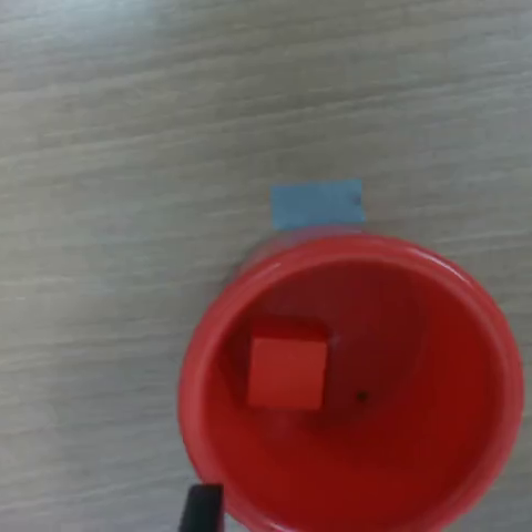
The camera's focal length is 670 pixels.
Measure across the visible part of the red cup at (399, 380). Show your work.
Physical size ≈ 9.4 cm
Endpoints: (181, 380), (522, 380)
Apparent size = 522 − 181 = 341 px
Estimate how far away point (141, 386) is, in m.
0.263
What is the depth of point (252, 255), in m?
0.251
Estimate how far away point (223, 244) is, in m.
0.251
